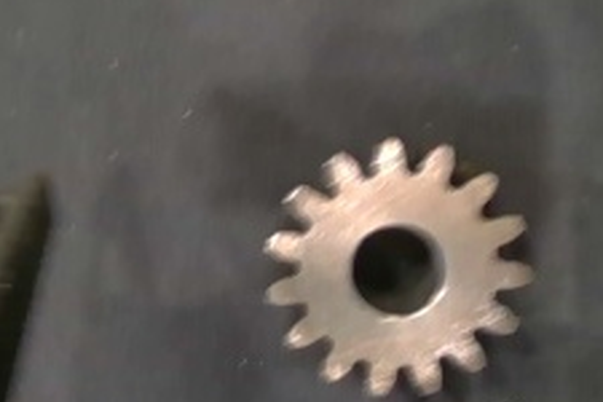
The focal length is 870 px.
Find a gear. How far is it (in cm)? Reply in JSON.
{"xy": [403, 274], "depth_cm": 16.2}
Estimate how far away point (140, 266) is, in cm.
16.8
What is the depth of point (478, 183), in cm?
15.2
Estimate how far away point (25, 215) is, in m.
0.113
